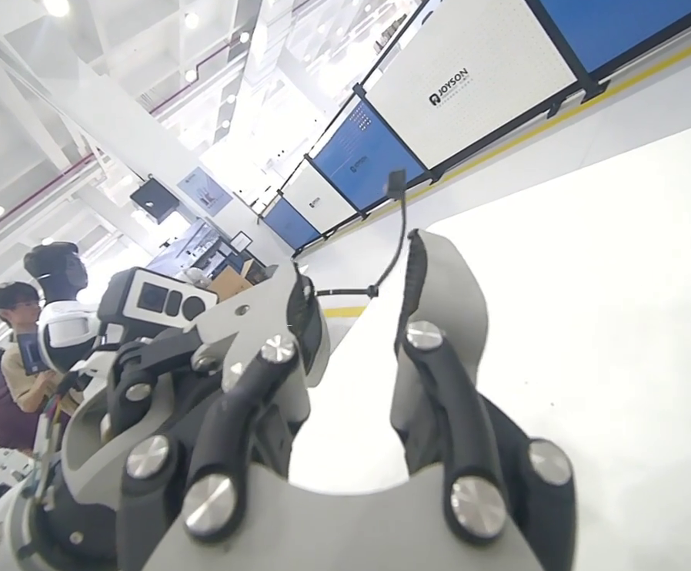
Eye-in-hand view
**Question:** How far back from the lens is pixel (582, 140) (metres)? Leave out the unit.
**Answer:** 1.7

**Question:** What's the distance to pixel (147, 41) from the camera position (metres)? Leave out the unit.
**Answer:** 5.4

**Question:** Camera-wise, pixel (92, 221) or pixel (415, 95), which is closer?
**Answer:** pixel (415, 95)

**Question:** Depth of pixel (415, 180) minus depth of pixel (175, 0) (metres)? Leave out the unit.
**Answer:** -2.0

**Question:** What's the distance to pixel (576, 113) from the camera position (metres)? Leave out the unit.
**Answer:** 1.9

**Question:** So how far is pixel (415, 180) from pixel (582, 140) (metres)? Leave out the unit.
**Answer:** 1.6

